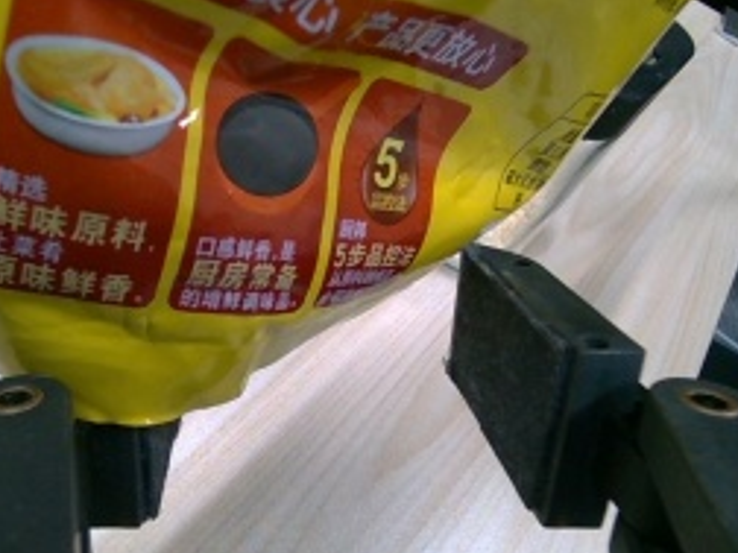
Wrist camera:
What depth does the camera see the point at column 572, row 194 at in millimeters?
About 292 millimeters
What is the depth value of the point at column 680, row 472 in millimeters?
About 65 millimeters
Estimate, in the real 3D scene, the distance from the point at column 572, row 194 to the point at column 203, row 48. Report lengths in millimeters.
About 253 millimeters
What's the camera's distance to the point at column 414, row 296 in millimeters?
About 219 millimeters
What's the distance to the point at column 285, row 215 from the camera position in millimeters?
About 72 millimeters
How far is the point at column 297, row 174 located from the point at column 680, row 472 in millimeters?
About 49 millimeters
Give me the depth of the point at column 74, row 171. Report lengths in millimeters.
About 61 millimeters
